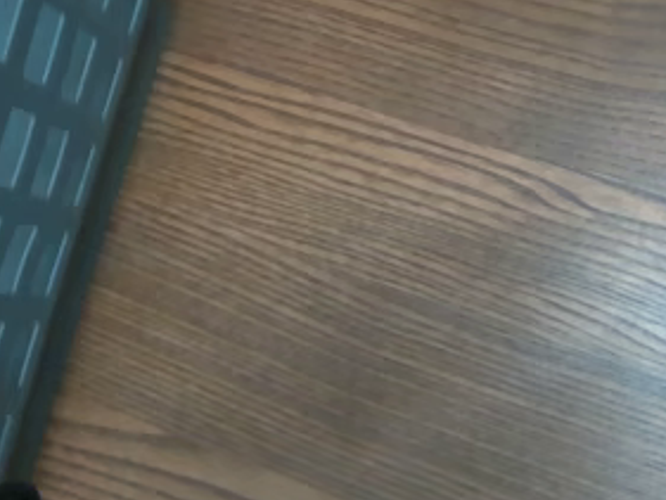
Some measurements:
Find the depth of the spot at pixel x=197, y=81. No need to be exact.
The spot at pixel x=197, y=81 sits about 366 mm away.
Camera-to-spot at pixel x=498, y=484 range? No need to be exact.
Approximately 308 mm.
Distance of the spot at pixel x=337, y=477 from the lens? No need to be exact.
326 mm from the camera.
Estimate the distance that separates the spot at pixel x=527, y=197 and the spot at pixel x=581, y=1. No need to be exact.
roughly 90 mm
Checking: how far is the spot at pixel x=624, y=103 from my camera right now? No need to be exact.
313 mm or so.
